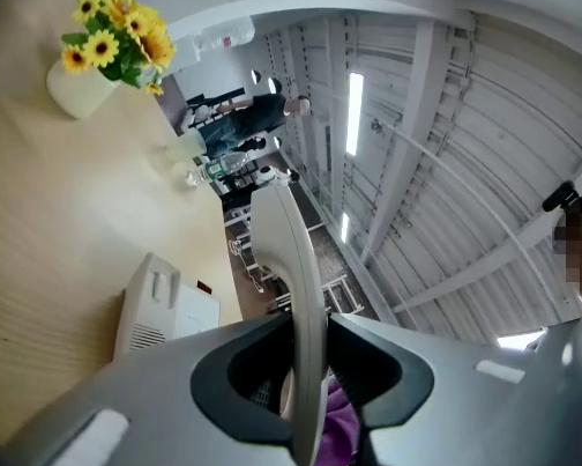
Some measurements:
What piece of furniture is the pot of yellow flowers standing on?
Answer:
The pot of yellow flowers is standing on a wooden table.
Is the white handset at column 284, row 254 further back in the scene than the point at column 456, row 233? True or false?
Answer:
False
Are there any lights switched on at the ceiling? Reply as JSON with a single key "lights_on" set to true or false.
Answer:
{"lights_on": true}
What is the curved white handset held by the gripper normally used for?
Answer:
It is normally used for talking and listening on a telephone call.
